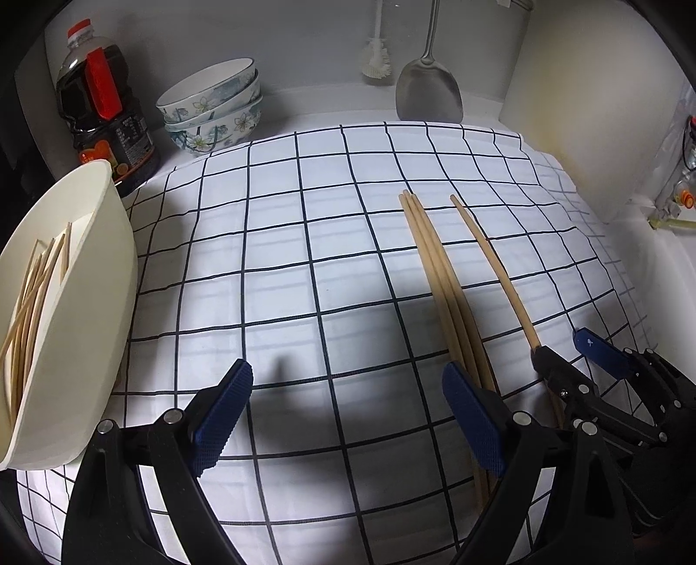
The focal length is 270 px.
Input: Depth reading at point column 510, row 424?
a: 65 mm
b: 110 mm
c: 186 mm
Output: a
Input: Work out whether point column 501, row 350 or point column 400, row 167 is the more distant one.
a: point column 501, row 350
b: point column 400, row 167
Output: b
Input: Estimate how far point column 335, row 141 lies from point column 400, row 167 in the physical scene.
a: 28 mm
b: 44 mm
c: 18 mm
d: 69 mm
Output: d
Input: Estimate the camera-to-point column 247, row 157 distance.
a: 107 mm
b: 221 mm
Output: b
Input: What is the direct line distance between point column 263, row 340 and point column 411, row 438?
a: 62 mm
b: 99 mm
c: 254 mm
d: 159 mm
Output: b
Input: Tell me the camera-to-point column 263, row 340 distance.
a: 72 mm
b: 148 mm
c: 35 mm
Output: b
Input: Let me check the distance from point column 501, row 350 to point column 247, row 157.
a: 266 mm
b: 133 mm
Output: a
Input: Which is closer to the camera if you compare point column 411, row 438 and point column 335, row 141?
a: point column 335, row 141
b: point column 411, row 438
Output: b
